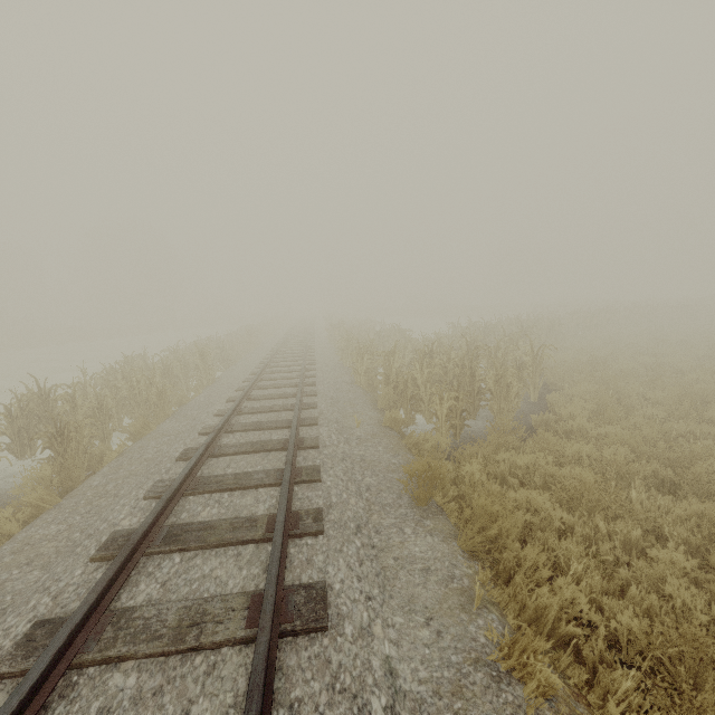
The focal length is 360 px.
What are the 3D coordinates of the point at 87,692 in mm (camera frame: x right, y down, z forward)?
(-1915, 2375, 2537)

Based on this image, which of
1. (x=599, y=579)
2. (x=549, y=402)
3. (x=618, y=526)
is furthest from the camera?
(x=549, y=402)

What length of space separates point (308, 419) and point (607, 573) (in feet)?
18.5

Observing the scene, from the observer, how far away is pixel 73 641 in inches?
111

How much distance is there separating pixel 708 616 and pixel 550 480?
8.49 feet

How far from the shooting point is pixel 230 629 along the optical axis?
9.55 ft

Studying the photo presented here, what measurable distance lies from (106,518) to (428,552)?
414cm

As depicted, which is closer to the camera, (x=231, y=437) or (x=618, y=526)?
(x=618, y=526)

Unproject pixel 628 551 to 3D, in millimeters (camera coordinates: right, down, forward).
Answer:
(3363, 2406, 4438)

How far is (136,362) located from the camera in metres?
12.8

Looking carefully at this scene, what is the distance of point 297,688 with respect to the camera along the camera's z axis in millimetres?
2494

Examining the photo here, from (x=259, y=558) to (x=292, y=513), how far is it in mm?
724

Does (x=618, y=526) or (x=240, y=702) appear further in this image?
(x=618, y=526)

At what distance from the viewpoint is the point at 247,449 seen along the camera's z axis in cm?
648

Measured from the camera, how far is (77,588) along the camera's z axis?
3.50m

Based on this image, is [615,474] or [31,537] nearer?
[31,537]

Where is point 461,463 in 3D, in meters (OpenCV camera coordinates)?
(1.76, 1.78, 6.03)

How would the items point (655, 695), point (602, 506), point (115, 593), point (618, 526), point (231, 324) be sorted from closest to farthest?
point (655, 695)
point (115, 593)
point (618, 526)
point (602, 506)
point (231, 324)

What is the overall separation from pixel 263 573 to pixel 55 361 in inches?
1355

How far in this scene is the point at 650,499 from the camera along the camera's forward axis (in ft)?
16.8
